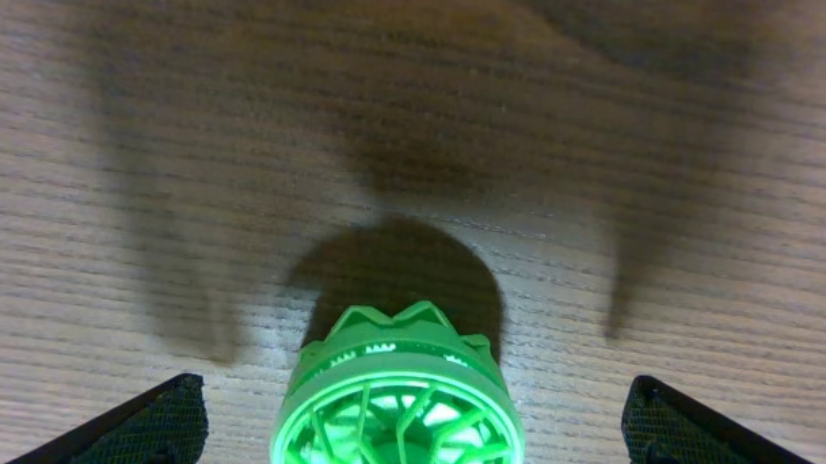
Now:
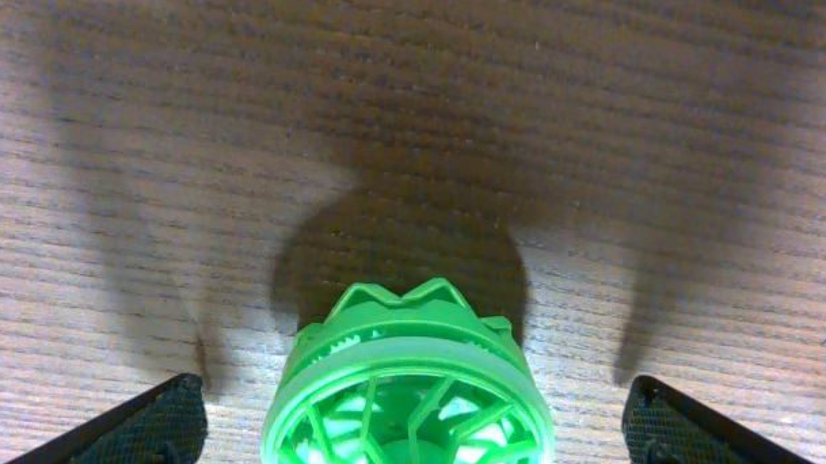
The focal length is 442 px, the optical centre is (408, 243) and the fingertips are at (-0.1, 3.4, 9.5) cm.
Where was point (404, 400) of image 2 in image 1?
[393, 407]
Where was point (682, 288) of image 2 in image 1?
[638, 308]
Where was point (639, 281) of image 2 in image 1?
[601, 303]
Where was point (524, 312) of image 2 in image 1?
[500, 330]
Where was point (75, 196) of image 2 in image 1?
[111, 198]
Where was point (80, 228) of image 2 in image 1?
[115, 230]
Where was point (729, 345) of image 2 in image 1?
[683, 358]
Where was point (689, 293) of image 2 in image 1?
[644, 313]
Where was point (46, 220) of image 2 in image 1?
[83, 221]
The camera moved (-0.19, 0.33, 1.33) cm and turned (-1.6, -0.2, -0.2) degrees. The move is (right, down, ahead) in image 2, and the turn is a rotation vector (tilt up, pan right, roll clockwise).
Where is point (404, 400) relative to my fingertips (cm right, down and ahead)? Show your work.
Same point in image 1: (393, 407)
Lens distortion: small
With the camera's turn undone = (393, 407) rotated by (1.6, 0.2, 0.2) degrees = (394, 393)
Disparity in x = 394 - 404 = -10 px
Pixels from centre = 394 - 408 = -14 px
Depth = (focal length * move right - pixels from centre * move ahead) / disparity = (442 * (-0.19) - (-14) * 1.33) / (-10) = (-83.98 - (-18.62)) / (-10) = -65.36 / (-10) = 6.5 cm
Right of the camera = (x - centre x) * depth / focal length = (404 - 408) * 6.5 / 442 = -0.1 cm
Down from the camera = (y - centre y) * depth / focal length = (400 - 243) * 6.5 / 442 = 2.3 cm
From the fingertips = (right, down, depth) - fingertips = (-0.1, 2.3, 6.5) - (-0.1, 3.4, 9.5) = (0.0, -1.1, -3.0) cm
Is that point where the fingertips would close? no
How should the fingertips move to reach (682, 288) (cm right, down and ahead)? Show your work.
Same point in image 1: (638, 308)
Lens distortion: small
With the camera's turn undone = (638, 308) rotated by (1.6, 0.2, 0.2) degrees = (639, 296)
Disparity in x = 639 - 682 = -43 px
Pixels from centre = 639 - 408 = 231 px
Depth = (focal length * move right - pixels from centre * move ahead) / disparity = (442 * (-0.19) - 231 * 1.33) / (-43) = (-83.98 - 307.23) / (-43) = -391.21 / (-43) = 9.1 cm
Right of the camera = (x - centre x) * depth / focal length = (682 - 408) * 9.1 / 442 = 5.6 cm
Down from the camera = (y - centre y) * depth / focal length = (288 - 243) * 9.1 / 442 = 0.9 cm
From the fingertips = (right, down, depth) - fingertips = (5.6, 0.9, 9.1) - (-0.1, 3.4, 9.5) = (5.7, -2.5, -0.4) cm
Is that point where the fingertips would close? no
